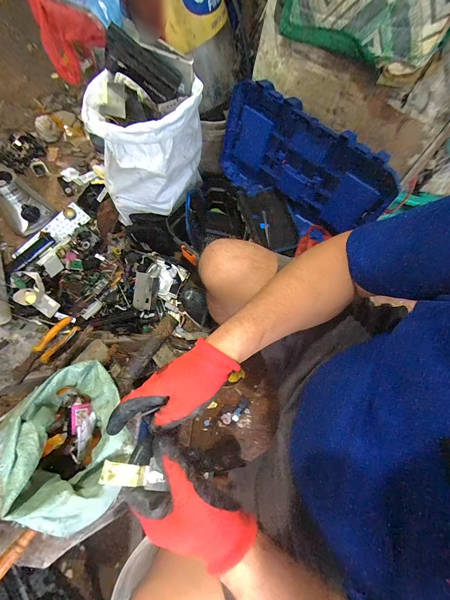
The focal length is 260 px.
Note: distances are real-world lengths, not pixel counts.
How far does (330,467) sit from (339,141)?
2.076 feet

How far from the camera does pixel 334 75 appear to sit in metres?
0.55

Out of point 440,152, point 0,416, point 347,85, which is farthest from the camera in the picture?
point 0,416

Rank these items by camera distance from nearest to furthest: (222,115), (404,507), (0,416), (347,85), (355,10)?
(404,507), (355,10), (347,85), (222,115), (0,416)

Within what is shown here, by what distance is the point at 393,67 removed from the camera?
0.47 metres

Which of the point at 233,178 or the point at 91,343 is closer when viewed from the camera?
the point at 91,343

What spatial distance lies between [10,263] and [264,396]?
1.02 metres

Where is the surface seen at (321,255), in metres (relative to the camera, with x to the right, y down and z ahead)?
(0.133, -0.061, 0.355)

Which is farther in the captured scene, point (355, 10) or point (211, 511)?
point (355, 10)

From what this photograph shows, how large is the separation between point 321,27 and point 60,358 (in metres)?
0.85

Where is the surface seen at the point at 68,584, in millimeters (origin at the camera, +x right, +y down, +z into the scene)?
(-421, 766, 696)

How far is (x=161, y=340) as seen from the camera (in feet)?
1.68

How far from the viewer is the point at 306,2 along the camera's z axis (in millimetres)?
503

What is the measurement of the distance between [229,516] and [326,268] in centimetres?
30.5

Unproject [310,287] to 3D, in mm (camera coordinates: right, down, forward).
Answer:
(113, -17, 340)

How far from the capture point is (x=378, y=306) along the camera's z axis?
37.2 centimetres

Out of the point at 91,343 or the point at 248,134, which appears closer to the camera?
the point at 91,343

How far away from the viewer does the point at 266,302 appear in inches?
13.16

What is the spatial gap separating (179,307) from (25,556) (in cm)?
64.3

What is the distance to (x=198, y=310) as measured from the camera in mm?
879

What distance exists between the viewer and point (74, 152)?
113.2cm

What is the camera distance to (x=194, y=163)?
0.77 m

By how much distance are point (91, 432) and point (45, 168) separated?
1.13m
